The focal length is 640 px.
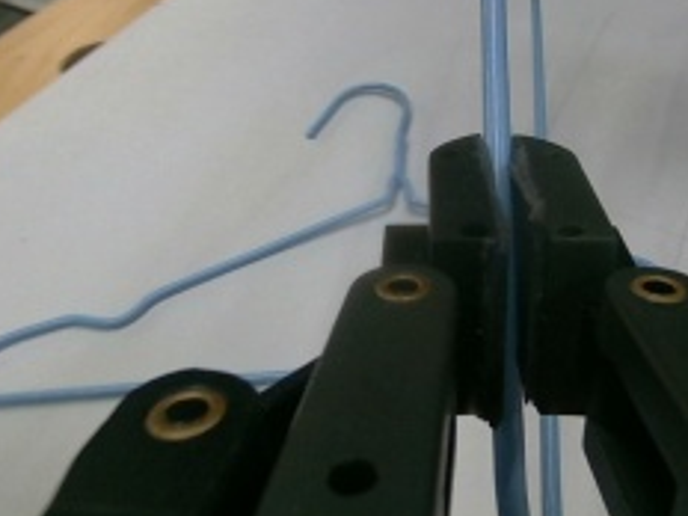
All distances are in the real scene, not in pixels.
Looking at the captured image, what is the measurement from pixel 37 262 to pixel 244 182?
108 millimetres

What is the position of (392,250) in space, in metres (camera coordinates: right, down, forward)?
(0.008, -0.001, 0.096)

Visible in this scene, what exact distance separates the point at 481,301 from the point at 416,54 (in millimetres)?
367

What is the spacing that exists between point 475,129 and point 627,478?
0.324 meters

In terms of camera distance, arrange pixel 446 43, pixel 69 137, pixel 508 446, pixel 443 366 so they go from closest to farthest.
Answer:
pixel 443 366 → pixel 508 446 → pixel 69 137 → pixel 446 43

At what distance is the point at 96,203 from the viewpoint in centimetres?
36.6

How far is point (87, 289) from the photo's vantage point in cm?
33.2

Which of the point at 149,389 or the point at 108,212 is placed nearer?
the point at 149,389

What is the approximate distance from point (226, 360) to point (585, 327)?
0.235 meters

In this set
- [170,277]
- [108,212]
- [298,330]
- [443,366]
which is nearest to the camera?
[443,366]

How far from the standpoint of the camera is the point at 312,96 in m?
0.406

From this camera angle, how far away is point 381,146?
0.374 meters

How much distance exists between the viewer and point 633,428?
0.074m

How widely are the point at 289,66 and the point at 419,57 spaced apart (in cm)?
8.5

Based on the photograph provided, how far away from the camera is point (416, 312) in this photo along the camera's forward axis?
0.248 feet

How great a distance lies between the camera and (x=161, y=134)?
39.7cm

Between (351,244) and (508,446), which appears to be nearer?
(508,446)

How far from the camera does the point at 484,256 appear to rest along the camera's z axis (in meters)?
0.085

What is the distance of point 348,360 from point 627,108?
0.367 m

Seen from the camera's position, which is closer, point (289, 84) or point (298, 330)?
point (298, 330)

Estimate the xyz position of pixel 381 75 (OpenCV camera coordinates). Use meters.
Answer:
(0.025, -0.118, 0.414)

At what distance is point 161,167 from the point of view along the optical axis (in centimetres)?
37.9

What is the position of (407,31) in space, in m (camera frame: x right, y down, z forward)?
(0.045, -0.157, 0.440)
